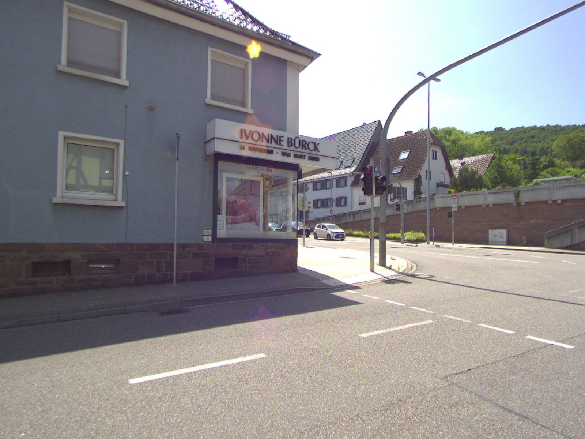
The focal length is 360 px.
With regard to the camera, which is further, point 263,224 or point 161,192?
point 263,224

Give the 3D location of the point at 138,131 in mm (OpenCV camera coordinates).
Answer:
(-3659, -1998, 8352)

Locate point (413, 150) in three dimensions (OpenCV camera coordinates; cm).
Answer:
(1563, -864, 4797)

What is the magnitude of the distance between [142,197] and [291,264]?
4658mm

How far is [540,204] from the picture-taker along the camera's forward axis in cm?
3075

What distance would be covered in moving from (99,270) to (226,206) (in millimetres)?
3677

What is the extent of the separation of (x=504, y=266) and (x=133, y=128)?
41.5 feet

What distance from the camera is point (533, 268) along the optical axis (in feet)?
41.2

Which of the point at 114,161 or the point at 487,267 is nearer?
the point at 114,161

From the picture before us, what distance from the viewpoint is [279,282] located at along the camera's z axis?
28.2ft

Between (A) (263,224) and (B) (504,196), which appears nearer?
(A) (263,224)

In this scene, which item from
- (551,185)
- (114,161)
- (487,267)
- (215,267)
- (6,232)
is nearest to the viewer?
(6,232)

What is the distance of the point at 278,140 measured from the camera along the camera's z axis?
388 inches

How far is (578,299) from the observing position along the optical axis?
7430mm

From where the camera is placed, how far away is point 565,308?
6.62 metres

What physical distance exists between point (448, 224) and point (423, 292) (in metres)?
31.7

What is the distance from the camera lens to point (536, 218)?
30938mm

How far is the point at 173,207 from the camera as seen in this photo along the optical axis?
8.41 metres

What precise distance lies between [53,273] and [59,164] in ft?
7.37

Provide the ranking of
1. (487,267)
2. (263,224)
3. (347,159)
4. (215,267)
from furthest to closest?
1. (347,159)
2. (487,267)
3. (263,224)
4. (215,267)

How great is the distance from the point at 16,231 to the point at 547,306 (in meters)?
10.2

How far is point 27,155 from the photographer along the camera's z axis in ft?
23.1

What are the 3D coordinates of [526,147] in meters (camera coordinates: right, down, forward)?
(40.24, -11.93, 64.63)
